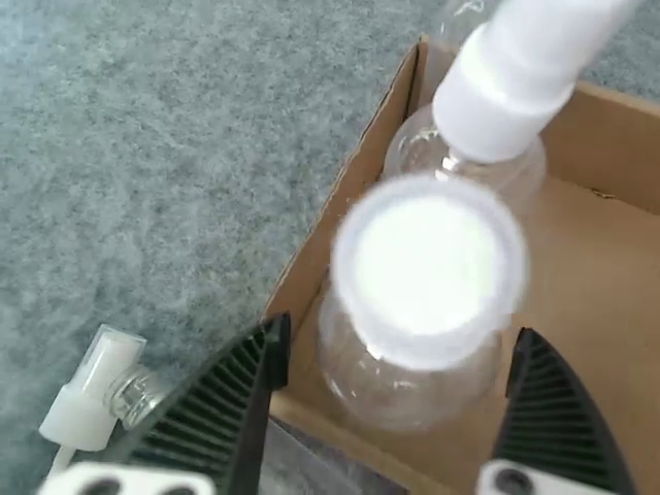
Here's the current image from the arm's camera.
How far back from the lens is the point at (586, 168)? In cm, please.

The depth is 19.7cm.

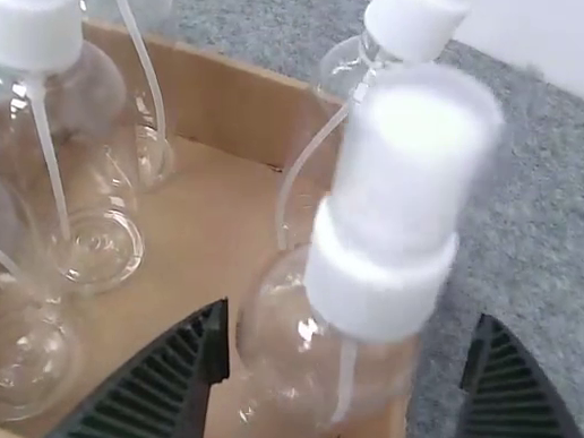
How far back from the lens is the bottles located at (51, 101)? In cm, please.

The depth is 12.9cm.

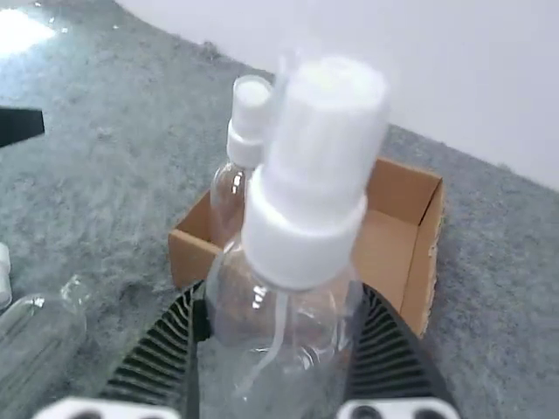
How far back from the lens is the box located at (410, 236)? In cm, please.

The depth is 33.3cm.

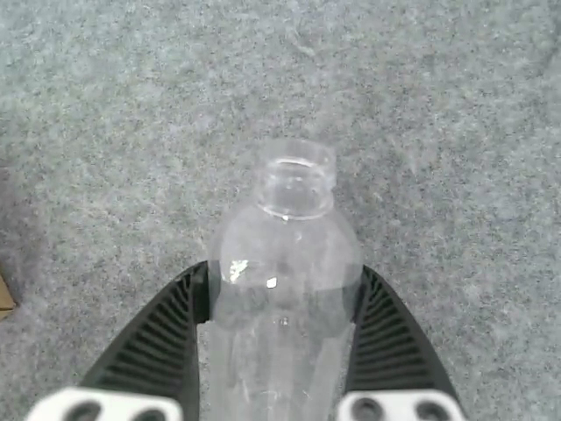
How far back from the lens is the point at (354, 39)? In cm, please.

The depth is 25.5cm.

